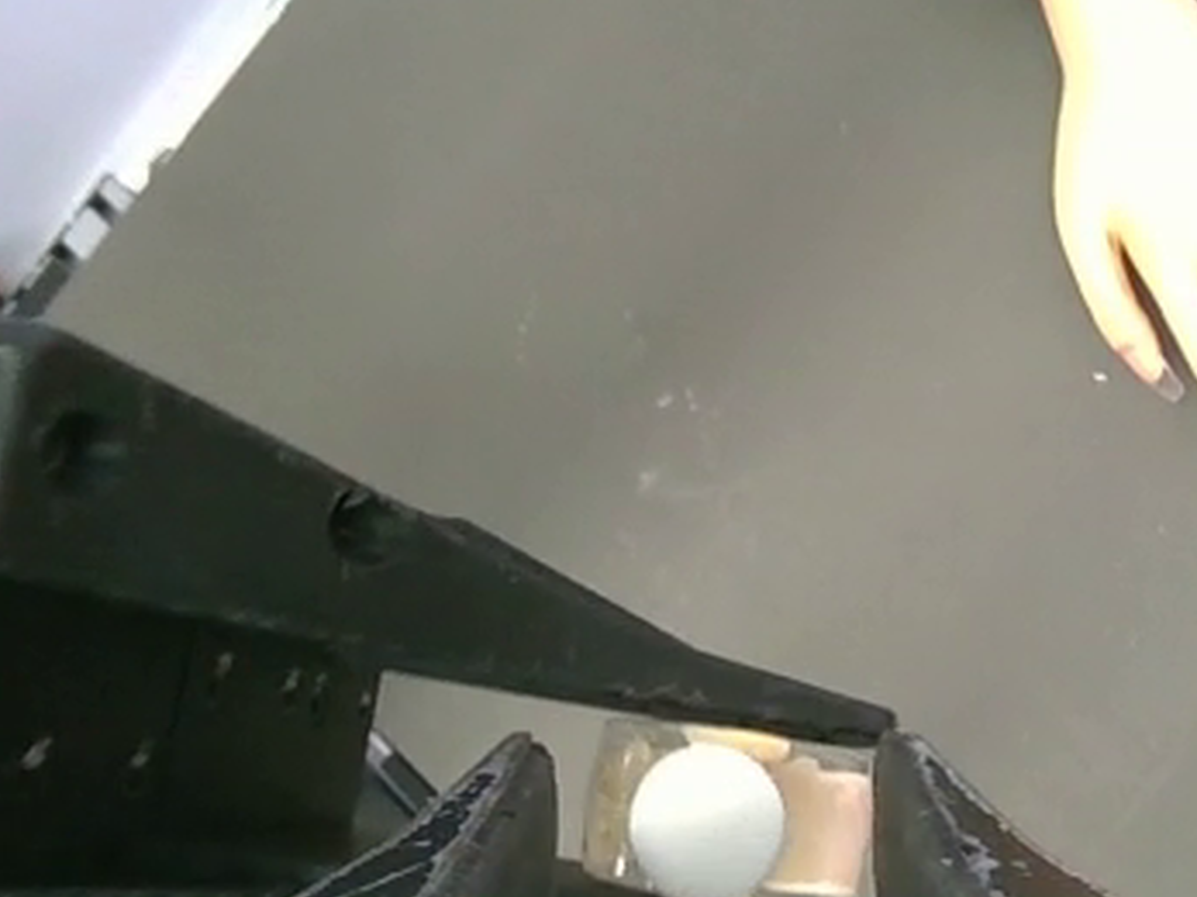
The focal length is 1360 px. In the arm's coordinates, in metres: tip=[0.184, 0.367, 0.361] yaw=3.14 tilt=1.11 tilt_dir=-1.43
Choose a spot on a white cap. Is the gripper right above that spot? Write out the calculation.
White cap: at (705, 815)
Going straight down, the gripper lands at: (743, 765)
Gap right in the picture ≈ -0.004 m
Gap up in the picture ≈ -0.006 m
Picture right, in the arm's axes = (cos(yaw), sin(yaw)) = (cos(3.14), sin(3.14)) = (-1.000, 0.002)
Picture up, in the arm's axes = (-sin(yaw), cos(yaw)) = (-0.002, -1.000)
Move = gap right * picture right + gap up * picture up = -0.004 * (-1.000, 0.002) + (-0.006) * (-0.002, -1.000) = (0.004, 0.006) m
Target = tip + move = (0.184, 0.367) + (0.004, 0.006) = (0.188, 0.373) m
Length of the move = sqrt(0.004^2 + 0.006^2) = 0.007 m
Lined up (within 0.02 m)? 0.007 < 0.02, so yes
